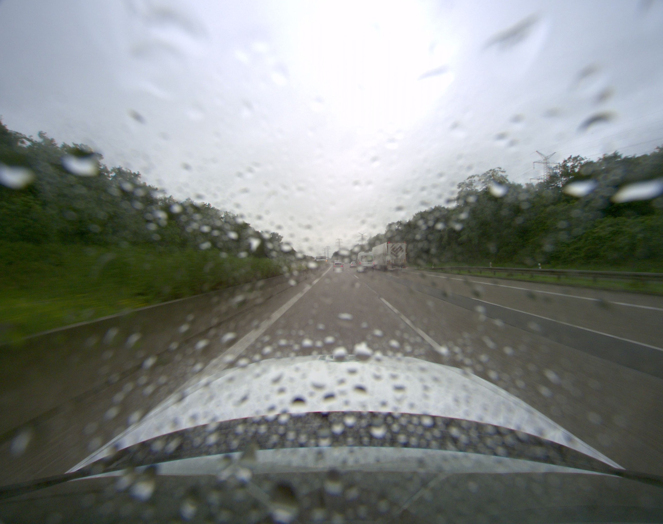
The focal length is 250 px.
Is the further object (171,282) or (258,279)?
(258,279)

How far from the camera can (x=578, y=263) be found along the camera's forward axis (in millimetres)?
27778

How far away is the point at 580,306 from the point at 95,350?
451 inches

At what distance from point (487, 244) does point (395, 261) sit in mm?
22126

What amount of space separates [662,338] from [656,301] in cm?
581

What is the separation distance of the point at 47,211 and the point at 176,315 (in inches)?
1436

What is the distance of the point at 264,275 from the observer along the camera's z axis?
10.4 m

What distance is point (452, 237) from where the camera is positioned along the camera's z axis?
172ft

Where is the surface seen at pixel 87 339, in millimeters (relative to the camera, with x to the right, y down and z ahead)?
(-3062, 960, 3052)

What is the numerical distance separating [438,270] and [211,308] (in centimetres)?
2971

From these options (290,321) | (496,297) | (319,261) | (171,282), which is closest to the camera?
(171,282)

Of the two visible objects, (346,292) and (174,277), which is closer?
(174,277)

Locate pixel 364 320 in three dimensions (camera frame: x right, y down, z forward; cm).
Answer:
(72, 152, 636)

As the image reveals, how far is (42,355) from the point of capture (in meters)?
2.60

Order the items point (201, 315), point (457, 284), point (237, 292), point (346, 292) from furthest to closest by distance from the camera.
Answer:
point (457, 284)
point (346, 292)
point (237, 292)
point (201, 315)

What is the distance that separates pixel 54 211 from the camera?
30244mm

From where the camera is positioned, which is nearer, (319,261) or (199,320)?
(199,320)

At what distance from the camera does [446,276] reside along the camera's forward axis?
21.8 meters

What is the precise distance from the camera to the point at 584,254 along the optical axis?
2703 centimetres

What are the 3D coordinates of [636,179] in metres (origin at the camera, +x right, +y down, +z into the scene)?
(37.75, -10.10, 31.23)

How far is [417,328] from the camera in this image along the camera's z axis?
561 centimetres

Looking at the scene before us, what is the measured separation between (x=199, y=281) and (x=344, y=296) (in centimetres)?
634

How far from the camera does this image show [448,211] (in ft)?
197
